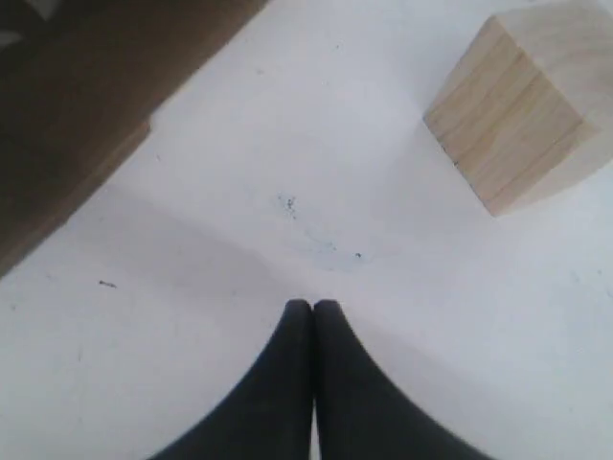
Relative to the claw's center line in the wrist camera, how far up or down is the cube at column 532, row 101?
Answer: Go 4.8 centimetres up.
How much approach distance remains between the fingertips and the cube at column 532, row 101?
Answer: 7.2 centimetres or so.
